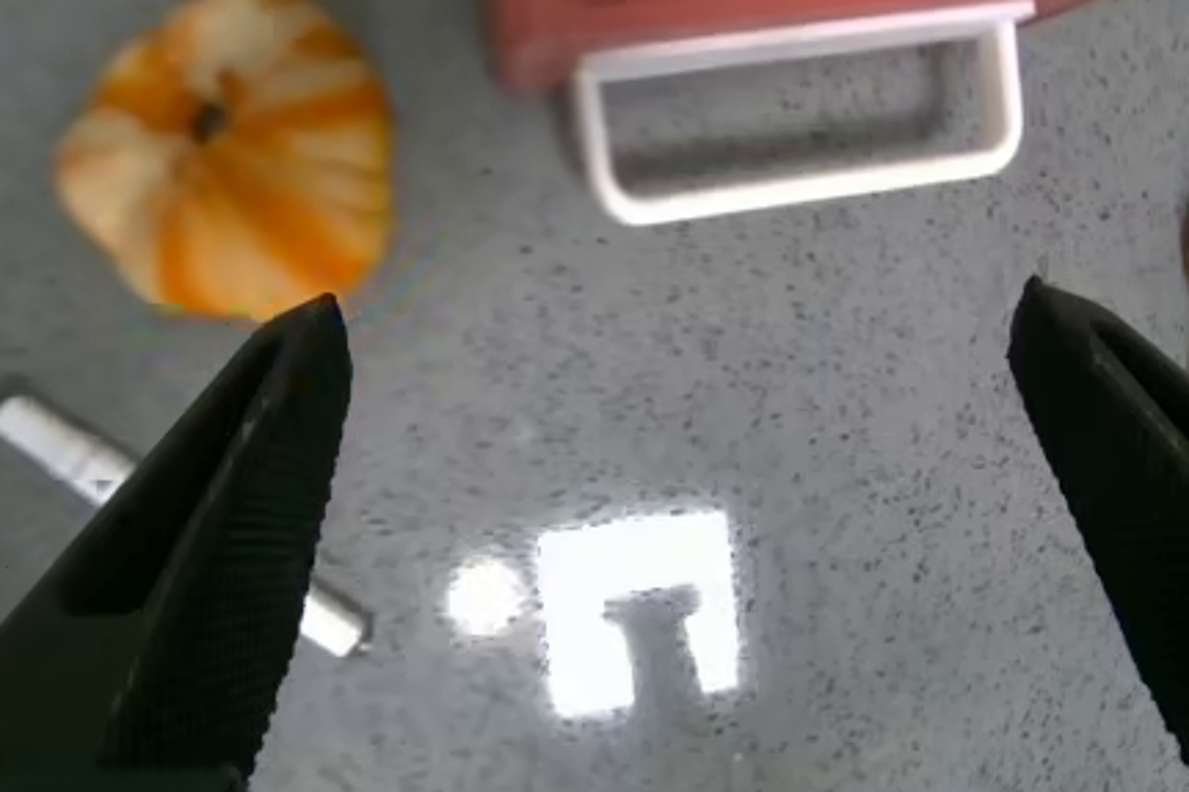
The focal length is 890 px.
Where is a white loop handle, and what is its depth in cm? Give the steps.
Pixel: (986, 23)
Endpoints: (579, 143), (1020, 85)
Size in the image = √((1020 − 579)² + (143 − 85)²) = 445 px
True size ≈ 14.9 cm
Distance from the camera = focal length × true size / size in the image = 890 × 14.9 / 445 = 29.8 cm
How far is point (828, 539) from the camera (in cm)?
35.2
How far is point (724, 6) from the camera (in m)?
0.246
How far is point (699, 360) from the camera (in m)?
0.338
